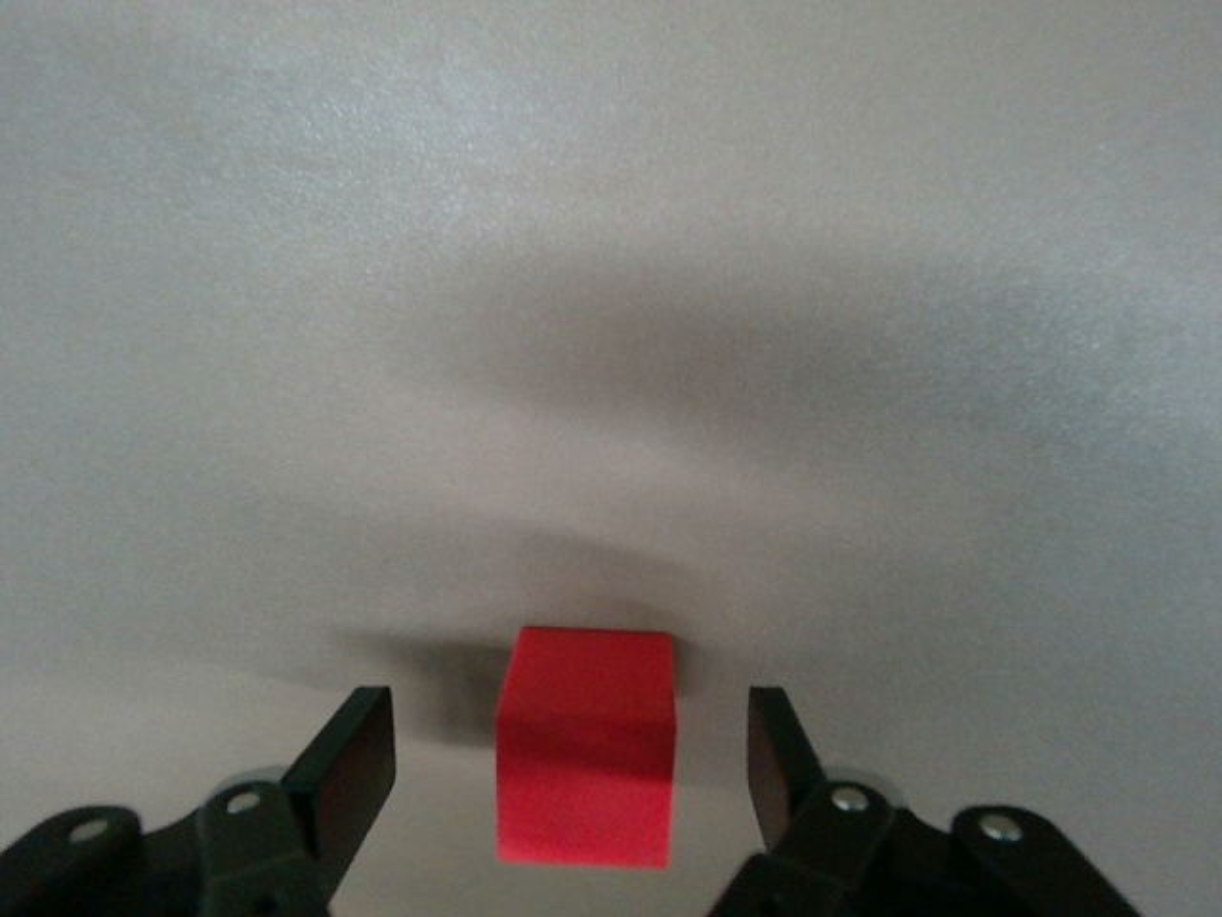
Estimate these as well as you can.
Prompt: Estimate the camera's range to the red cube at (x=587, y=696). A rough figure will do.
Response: 6 inches

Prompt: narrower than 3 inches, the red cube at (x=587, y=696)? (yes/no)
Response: Yes

